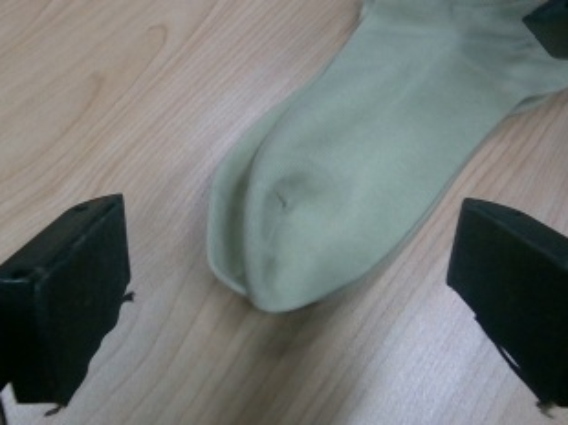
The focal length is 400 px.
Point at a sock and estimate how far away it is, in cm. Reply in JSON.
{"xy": [338, 173], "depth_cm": 16.8}
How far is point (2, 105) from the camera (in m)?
0.185
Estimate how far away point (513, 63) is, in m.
0.188
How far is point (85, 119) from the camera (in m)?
0.181
